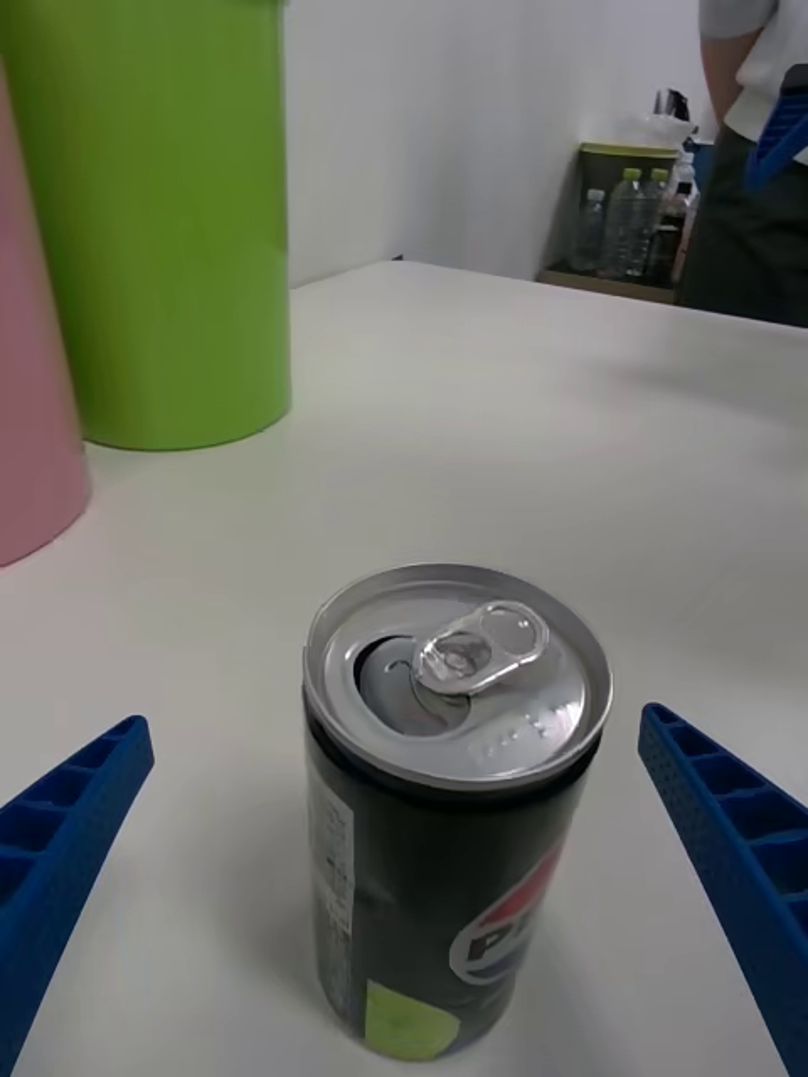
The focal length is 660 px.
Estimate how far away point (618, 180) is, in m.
1.37
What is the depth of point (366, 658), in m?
0.12
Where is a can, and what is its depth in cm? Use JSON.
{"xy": [453, 791], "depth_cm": 9.5}
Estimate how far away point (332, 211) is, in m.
0.73
